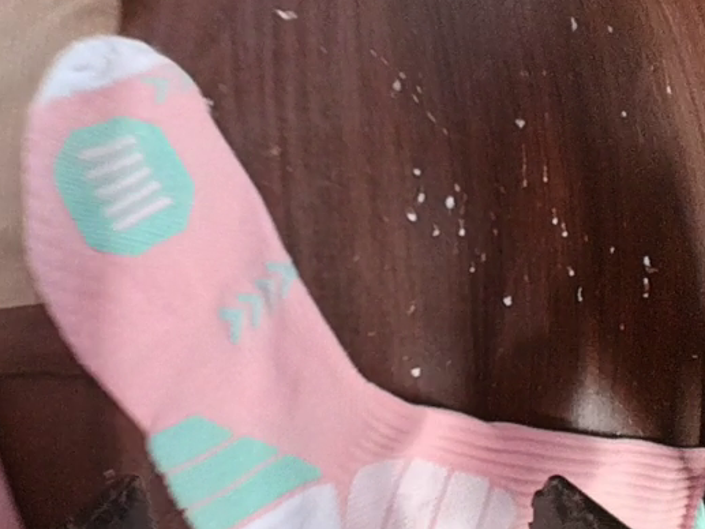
> What is the direct line distance between point (622, 227) and point (202, 355)?
Options: 0.084m | 0.042m | 0.168m
0.168m
> In this picture, how far from the camera is point (202, 355)?
Options: 0.072m | 0.153m
0.153m
> From where this photo was taken, how far away is point (396, 345)?
Options: 0.156m | 0.227m | 0.330m | 0.480m
0.156m
> How far apart are point (128, 173) and point (396, 345) in real space, point to point?
Options: 0.113m | 0.072m
0.113m
> Depth estimate for point (580, 251), please.
Options: 0.324m | 0.161m
0.161m
> Next, the distance between point (315, 240) and point (626, 252).
Options: 0.063m | 0.032m | 0.238m | 0.123m
0.123m
> How far off is point (622, 227) from whoever took this picture?
Options: 0.318m | 0.043m | 0.163m | 0.084m
0.163m
